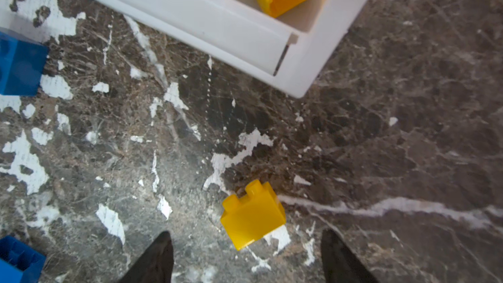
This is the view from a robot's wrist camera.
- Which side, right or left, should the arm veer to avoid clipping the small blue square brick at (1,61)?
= right
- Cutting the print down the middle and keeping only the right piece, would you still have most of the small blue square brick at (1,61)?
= no
